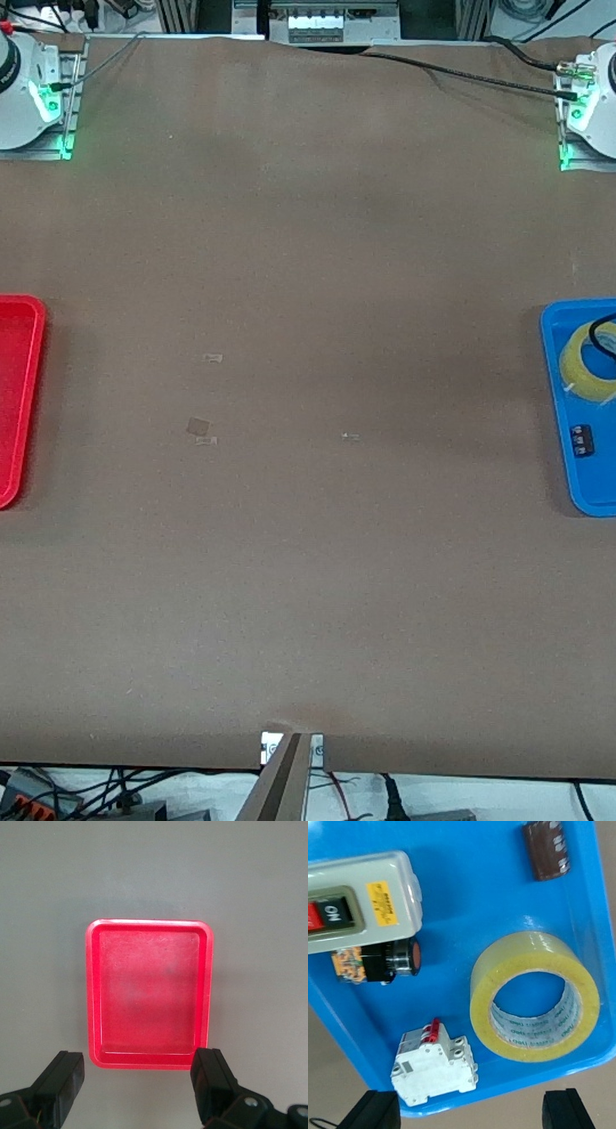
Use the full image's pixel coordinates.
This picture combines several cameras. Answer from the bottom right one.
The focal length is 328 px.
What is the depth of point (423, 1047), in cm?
30.4
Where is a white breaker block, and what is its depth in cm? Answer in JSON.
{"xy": [432, 1068], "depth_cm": 31.4}
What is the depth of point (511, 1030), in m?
0.310
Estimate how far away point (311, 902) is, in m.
0.217
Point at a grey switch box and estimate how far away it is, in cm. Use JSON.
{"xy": [336, 903], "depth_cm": 21.9}
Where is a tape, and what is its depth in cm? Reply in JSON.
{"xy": [535, 998], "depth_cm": 33.0}
